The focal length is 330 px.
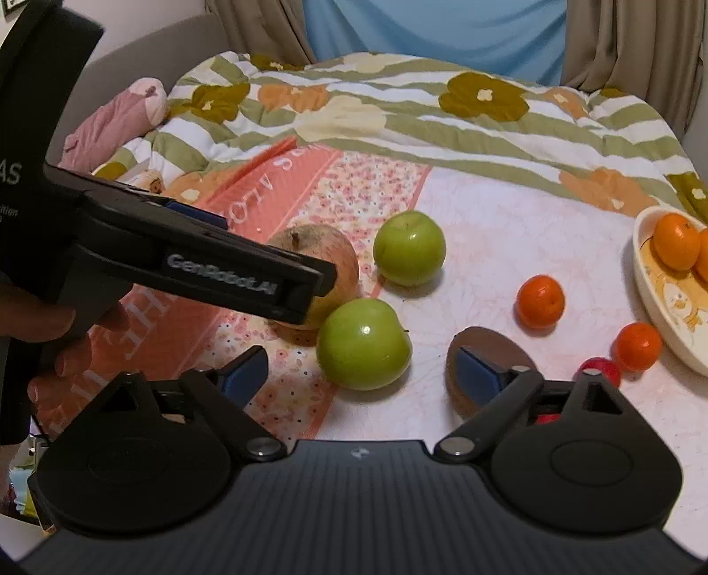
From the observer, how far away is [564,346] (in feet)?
0.659

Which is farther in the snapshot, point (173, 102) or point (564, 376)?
point (173, 102)

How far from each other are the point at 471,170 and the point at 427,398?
56.2 cm

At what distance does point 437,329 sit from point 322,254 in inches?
3.75

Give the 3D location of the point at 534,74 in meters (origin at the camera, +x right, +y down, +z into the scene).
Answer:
(0.765, -0.871, 1.097)

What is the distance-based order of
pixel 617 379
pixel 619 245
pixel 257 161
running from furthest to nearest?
pixel 257 161 → pixel 619 245 → pixel 617 379

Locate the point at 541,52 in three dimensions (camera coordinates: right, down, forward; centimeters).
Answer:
(77.7, -94.3, 100.5)

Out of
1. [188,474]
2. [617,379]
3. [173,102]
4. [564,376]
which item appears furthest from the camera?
[173,102]

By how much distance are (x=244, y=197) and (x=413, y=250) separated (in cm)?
18.3

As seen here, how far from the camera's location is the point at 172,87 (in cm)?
97.0

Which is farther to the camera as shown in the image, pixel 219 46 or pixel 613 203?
pixel 219 46

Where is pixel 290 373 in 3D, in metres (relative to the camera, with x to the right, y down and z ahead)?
(-0.046, 0.067, 0.212)

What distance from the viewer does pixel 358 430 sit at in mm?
185

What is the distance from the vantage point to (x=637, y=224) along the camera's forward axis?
8.75 inches

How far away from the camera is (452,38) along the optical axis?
1.108m

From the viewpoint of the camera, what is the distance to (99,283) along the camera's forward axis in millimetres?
89

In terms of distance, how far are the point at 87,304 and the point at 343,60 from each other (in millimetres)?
1346

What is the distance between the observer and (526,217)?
0.936 feet

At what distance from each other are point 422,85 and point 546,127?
0.406 metres

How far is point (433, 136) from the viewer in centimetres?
71.4

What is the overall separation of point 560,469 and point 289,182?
34.7 cm

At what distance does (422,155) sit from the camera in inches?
27.26
